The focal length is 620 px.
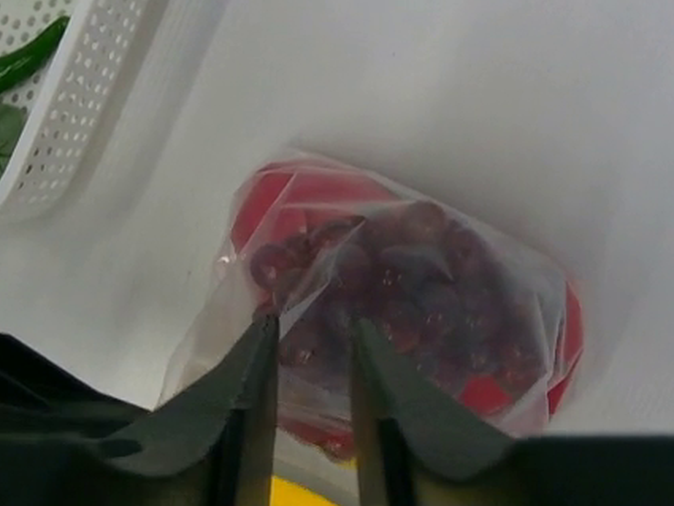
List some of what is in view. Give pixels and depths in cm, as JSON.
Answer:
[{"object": "grapes", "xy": [428, 294], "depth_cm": 23.0}]

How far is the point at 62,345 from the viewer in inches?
16.39

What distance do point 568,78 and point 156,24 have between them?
0.265 meters

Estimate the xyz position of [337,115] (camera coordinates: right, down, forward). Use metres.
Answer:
(0.000, -0.085, 0.385)

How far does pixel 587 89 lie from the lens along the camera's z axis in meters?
0.357

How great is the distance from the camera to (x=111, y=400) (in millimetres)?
244

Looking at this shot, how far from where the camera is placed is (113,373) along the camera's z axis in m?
0.409

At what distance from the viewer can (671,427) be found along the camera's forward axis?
343 mm

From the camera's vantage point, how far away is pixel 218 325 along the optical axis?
38.5 cm

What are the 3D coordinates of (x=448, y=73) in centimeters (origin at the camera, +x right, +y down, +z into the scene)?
(6.6, -10.7, 37.2)

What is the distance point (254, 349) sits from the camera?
135mm

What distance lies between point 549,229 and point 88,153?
0.301 m

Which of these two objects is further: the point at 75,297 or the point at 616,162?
the point at 75,297

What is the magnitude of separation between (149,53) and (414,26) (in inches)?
6.92

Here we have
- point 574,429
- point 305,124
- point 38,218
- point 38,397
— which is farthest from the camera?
point 38,218

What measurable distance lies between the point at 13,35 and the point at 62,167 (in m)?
0.123

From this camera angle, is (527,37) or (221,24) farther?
(221,24)

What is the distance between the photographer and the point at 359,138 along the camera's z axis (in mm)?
381
